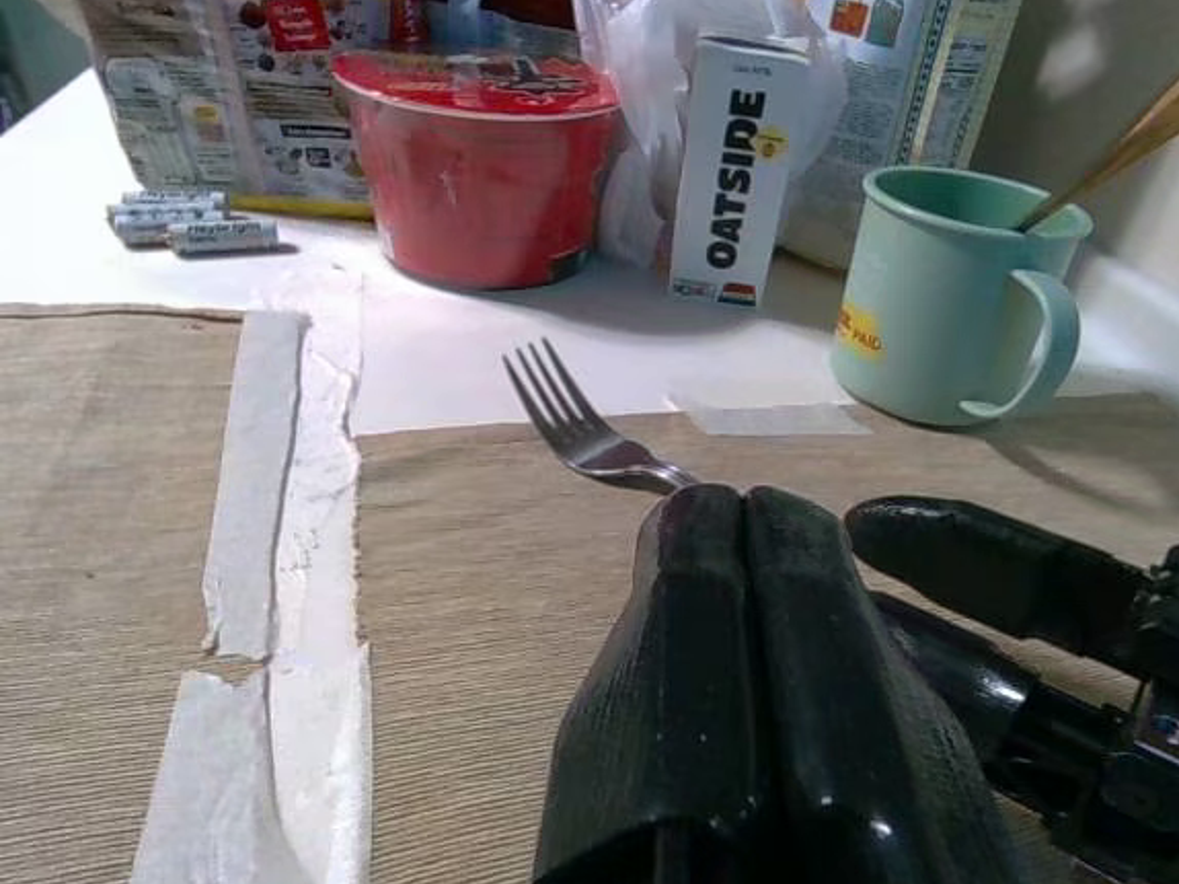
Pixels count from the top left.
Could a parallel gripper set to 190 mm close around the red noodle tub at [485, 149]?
yes
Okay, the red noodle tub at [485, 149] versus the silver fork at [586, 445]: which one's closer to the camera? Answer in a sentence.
The red noodle tub at [485, 149] and the silver fork at [586, 445] differ in depth, and the closer of them is the silver fork.
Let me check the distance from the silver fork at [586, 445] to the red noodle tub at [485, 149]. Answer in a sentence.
The actual distance between the silver fork at [586, 445] and the red noodle tub at [485, 149] is close to 145 mm.
